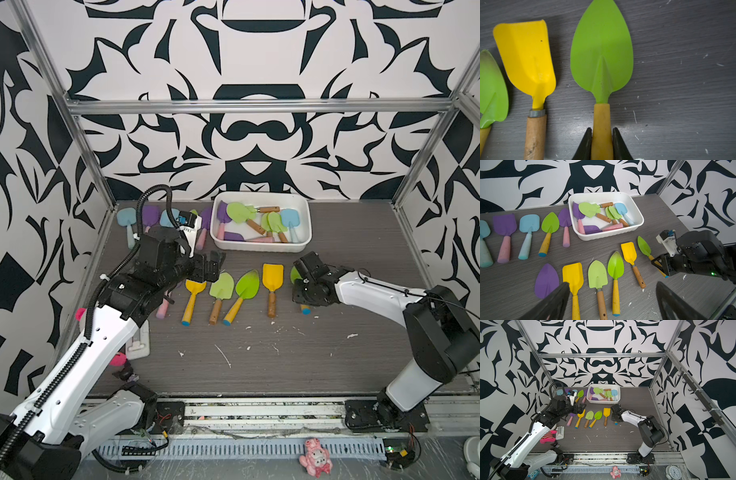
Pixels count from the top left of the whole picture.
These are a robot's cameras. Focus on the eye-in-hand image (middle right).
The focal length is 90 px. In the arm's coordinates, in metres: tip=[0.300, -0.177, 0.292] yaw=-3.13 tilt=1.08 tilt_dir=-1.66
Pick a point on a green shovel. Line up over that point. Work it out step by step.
Green shovel: pixel (643, 246)
Spot straight below the gripper: (595, 298)
Offset right in the picture ≈ 0.224 m
Offset up in the picture ≈ 0.208 m
Picture right, in the arm's axes = (cos(yaw), sin(yaw)) = (cos(-3.13), sin(-3.13)) = (-1.000, -0.012)
Picture up, in the arm's axes = (-sin(yaw), cos(yaw)) = (0.012, -1.000)
Move = offset right × picture right + offset up × picture up = 0.224 × (-1.000, -0.012) + 0.208 × (0.012, -1.000) = (-0.222, -0.211) m
Goal = tip + move = (0.300, -0.177) + (-0.222, -0.211) = (0.078, -0.388) m
Length of the move = √((-0.222)² + (-0.211)²) = 0.306 m
Lined up already (within 0.02 m)? 0.306 ≥ 0.02, so no
